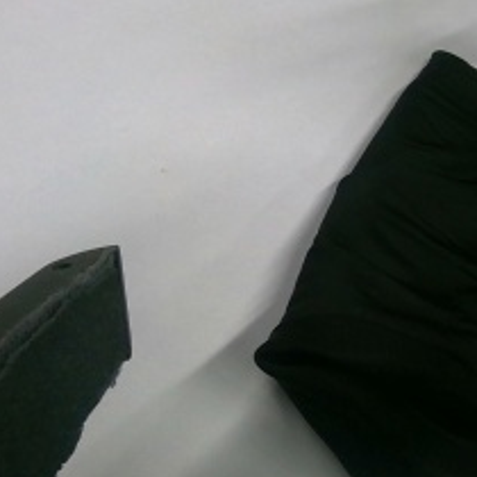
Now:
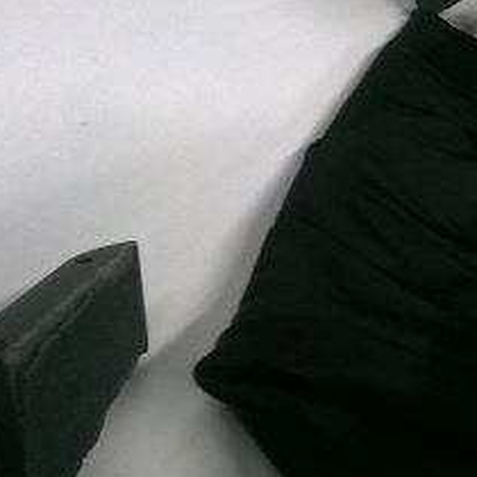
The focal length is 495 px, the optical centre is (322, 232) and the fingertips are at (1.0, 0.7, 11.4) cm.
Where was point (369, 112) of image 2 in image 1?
[390, 149]
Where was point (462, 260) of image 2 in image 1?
[469, 272]
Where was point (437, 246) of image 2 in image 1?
[452, 262]
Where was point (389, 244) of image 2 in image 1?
[410, 260]
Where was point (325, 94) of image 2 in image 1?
[356, 133]
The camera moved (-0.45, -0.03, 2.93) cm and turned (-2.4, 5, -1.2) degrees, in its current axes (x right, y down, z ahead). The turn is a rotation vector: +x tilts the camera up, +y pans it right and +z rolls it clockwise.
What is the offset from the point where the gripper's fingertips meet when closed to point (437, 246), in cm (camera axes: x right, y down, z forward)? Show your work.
Match in image 1: (452, 262)
Lens distortion: small
Corrected for the turn = (452, 262) rotated by (2.4, -5, 1.2) degrees = (406, 243)
Parallax in x = 406 - 437 = -31 px
Pixels from centre = 406 - 322 = 84 px
Depth = (focal length * move right - pixels from centre * move ahead) / parallax = (495 * (-0.45) - 84 * 2.93) / (-31) = (-222.75 - 246.12) / (-31) = -468.87 / (-31) = 15.1 cm
Right of the camera = (x - centre x) * depth / focal length = (437 - 322) * 15.1 / 495 = 3.5 cm
Down from the camera = (y - centre y) * depth / focal length = (246 - 232) * 15.1 / 495 = 0.4 cm
Offset = (right, down, depth) - fingertips = (3.5, 0.4, 15.1) - (1.0, 0.7, 11.4) = (2.5, -0.3, 3.7) cm
Is that point where the fingertips would close? no
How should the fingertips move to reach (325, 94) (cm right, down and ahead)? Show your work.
Match in image 1: (356, 133)
Lens distortion: small
Corrected for the turn = (356, 133) rotated by (2.4, -5, 1.2) degrees = (315, 112)
Parallax in y = 112 - 94 = 18 px
Pixels from centre = 112 - 232 = -120 px
Depth = (focal length * move down - pixels from centre * move ahead) / parallax = (495 * (-0.03) - (-120) * 2.93) / 18 = (-14.85 - (-351.6)) / 18 = 336.75 / 18 = 18.7 cm
Right of the camera = (x - centre x) * depth / focal length = (325 - 322) * 18.7 / 495 = 0.1 cm
Down from the camera = (y - centre y) * depth / focal length = (94 - 232) * 18.7 / 495 = -5.2 cm
Offset = (right, down, depth) - fingertips = (0.1, -5.2, 18.7) - (1.0, 0.7, 11.4) = (-0.9, -5.9, 7.3) cm
Is that point where the fingertips would close? no
